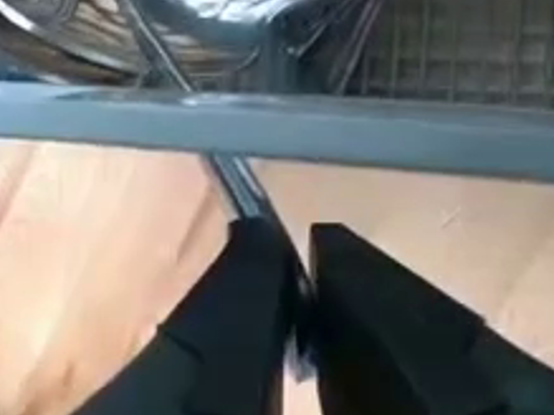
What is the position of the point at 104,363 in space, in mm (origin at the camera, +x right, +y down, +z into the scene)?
(-70, 62, 335)

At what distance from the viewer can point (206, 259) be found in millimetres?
315

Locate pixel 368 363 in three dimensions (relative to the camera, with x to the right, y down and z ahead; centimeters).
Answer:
(0.8, 1.5, 8.1)

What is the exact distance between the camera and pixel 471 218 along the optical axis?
0.278 m

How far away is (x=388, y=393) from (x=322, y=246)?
1.06 inches

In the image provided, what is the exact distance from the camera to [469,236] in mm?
278

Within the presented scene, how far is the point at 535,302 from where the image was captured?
0.894ft

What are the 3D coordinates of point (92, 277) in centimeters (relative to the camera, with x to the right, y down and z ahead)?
(-7.6, 2.8, 33.5)

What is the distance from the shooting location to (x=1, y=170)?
349mm

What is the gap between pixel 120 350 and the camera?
0.332 meters

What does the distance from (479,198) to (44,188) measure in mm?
176

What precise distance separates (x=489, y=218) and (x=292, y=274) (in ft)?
0.627

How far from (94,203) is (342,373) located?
0.255m

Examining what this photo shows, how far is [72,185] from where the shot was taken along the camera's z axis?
0.336 m

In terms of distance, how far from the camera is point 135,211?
0.325 metres

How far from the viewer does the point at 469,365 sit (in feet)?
0.232
